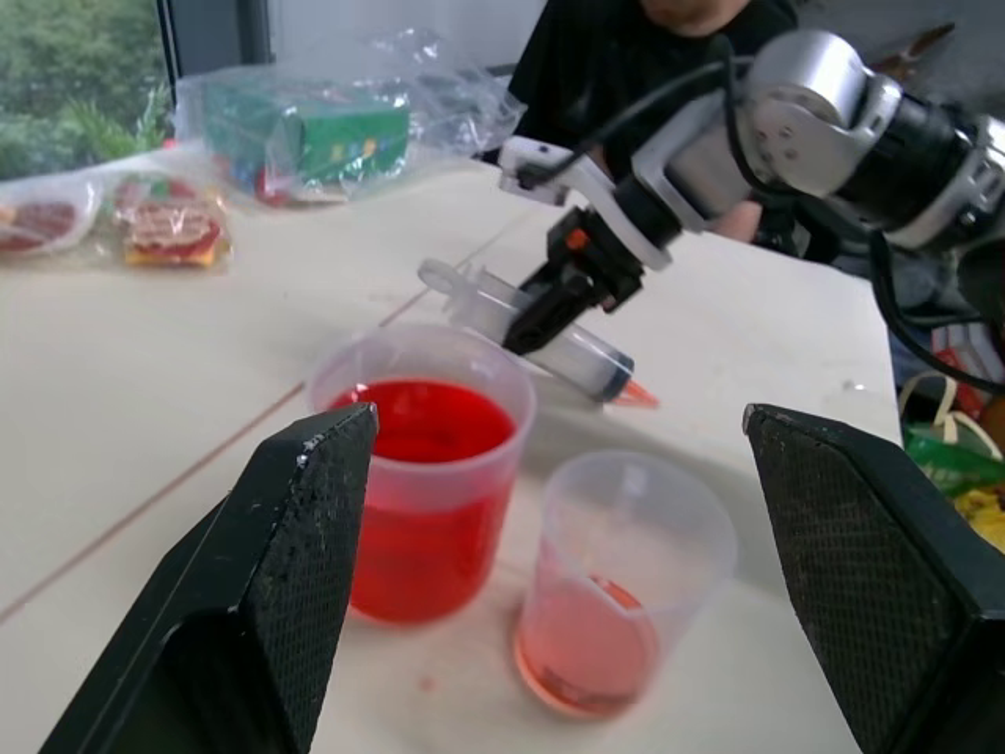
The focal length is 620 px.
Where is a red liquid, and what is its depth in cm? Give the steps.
Position in the image: (588, 658)
Edges: (522, 617), (645, 687)
Size in the image = √((645 - 522)² + (687 - 617)²) = 142 px
True size ≈ 5.7 cm
Depth = focal length × true size / size in the image = 620 × 5.7 / 142 = 24.9 cm
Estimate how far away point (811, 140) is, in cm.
27.6
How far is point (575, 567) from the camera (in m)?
0.219
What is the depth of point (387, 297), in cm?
48.1
